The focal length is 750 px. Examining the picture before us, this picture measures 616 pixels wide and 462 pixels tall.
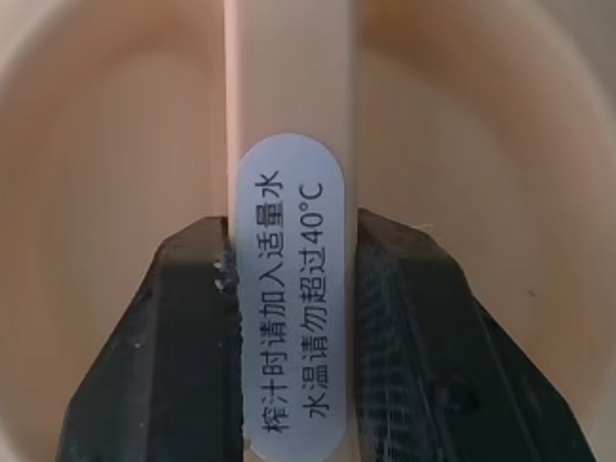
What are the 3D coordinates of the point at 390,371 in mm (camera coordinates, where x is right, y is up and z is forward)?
(8, -14, 79)

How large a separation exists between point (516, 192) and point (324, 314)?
0.124ft

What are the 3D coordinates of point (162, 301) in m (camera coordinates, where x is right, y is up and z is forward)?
(-0.016, -0.008, 0.080)

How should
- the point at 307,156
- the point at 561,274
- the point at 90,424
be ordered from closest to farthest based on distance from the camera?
1. the point at 90,424
2. the point at 307,156
3. the point at 561,274

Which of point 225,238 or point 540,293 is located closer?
point 225,238

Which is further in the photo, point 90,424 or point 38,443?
point 38,443

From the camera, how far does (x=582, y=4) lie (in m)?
0.099

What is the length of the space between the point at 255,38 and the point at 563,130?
4.3 centimetres

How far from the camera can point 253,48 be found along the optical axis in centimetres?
9.1

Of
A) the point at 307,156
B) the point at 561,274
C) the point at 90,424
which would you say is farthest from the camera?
the point at 561,274

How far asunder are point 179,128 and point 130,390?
5.1 cm

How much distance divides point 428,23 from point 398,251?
0.114 feet

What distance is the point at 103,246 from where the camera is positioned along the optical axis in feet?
0.363

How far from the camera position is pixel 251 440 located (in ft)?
0.305

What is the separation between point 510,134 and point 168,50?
0.050 m

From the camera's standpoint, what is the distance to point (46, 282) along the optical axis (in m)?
0.108

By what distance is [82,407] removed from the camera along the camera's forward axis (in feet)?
0.221

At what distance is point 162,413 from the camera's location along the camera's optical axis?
64 millimetres

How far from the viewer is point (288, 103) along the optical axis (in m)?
0.091

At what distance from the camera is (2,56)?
0.303 feet

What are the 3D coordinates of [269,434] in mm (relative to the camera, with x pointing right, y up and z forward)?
(-5, -24, 93)

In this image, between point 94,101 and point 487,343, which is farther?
point 94,101
